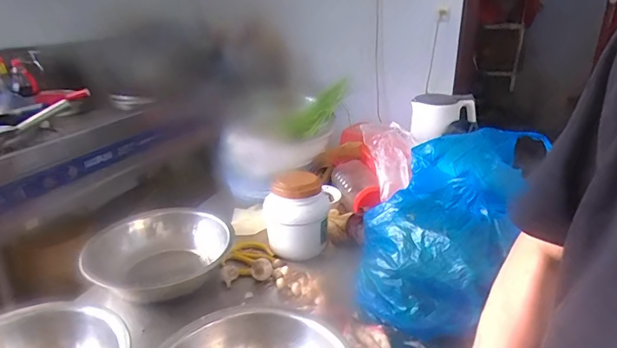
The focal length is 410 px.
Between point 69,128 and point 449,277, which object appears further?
point 69,128

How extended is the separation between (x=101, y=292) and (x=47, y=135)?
1.175 metres

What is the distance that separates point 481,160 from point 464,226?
160 mm

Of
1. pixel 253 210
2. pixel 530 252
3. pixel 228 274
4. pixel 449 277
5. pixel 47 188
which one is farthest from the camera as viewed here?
pixel 47 188

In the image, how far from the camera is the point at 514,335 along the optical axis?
0.397 m

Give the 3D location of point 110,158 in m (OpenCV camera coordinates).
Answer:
(-0.900, -0.070, 1.867)

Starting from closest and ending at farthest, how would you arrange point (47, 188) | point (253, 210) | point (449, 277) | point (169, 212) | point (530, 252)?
1. point (530, 252)
2. point (449, 277)
3. point (169, 212)
4. point (253, 210)
5. point (47, 188)

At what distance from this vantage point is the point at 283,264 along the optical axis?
2.727ft

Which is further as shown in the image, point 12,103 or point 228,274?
point 12,103

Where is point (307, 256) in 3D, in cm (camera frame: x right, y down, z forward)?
(-0.3, 16.8, 84.2)

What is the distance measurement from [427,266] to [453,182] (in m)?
0.149

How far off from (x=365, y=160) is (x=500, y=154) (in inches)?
15.88

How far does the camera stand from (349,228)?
898mm

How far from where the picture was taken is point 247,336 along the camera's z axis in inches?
24.22

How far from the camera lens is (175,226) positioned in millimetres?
903

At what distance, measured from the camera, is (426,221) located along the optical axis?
0.641 meters

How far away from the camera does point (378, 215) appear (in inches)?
28.06

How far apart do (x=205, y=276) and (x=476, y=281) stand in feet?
1.491

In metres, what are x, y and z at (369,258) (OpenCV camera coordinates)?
(0.103, 0.143, 0.698)

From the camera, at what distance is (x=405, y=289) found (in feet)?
2.101

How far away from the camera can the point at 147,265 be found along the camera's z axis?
87.8 cm

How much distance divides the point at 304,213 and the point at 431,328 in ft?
1.053
